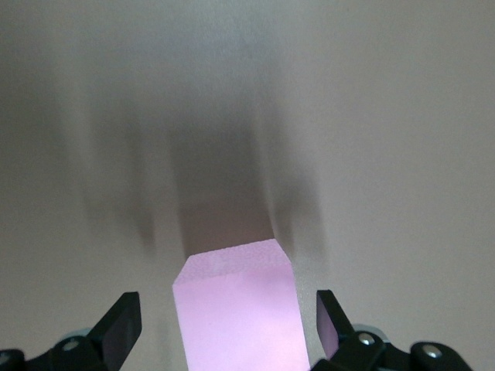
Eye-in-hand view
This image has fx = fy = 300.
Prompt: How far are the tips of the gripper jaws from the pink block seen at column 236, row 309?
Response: Approximately 19mm.

